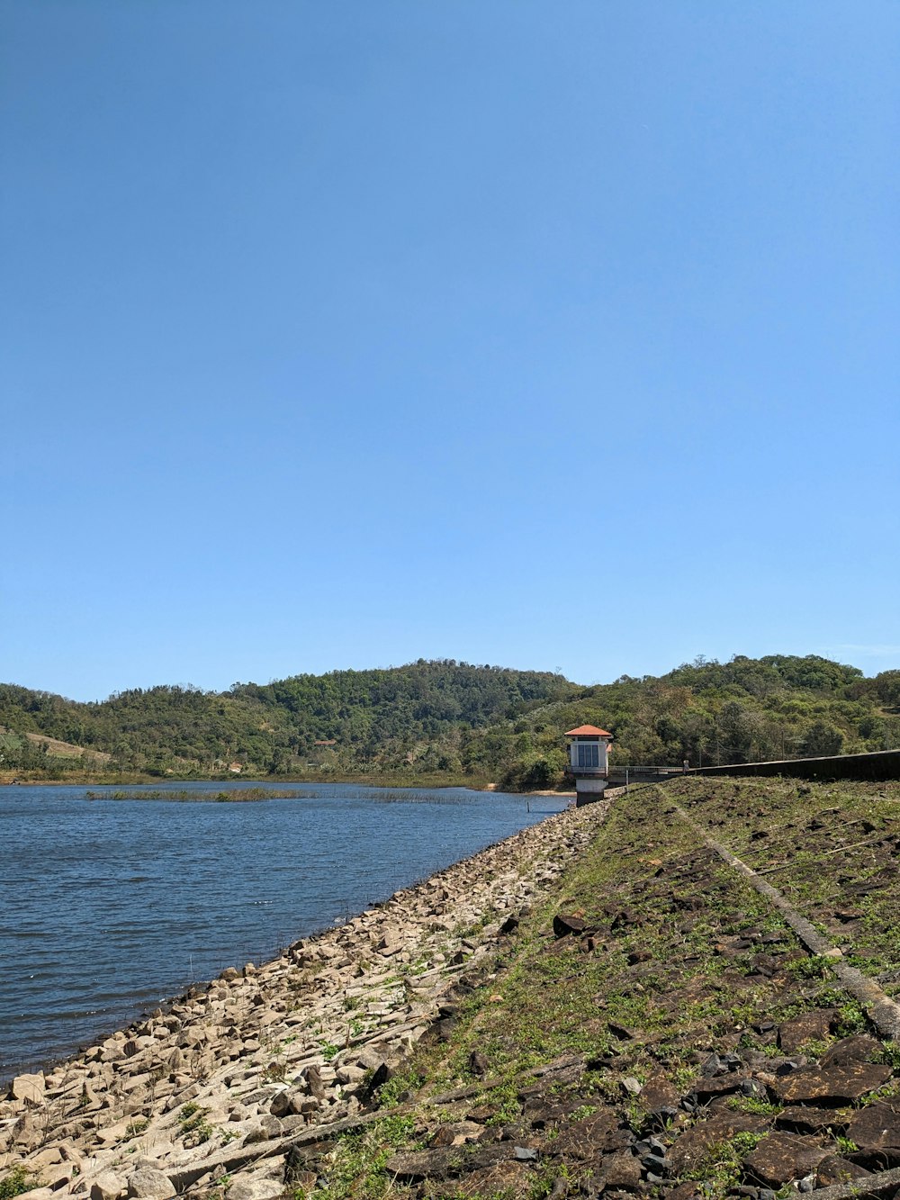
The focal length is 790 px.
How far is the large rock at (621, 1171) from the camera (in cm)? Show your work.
Edges: (601, 1170), (641, 1170)
Actual size ≈ 24.3 cm
Apparent size = 641 - 601 = 40 px
Depth = focal length · actual size / apparent size = 790 · 24.3 / 40 = 479.9 cm
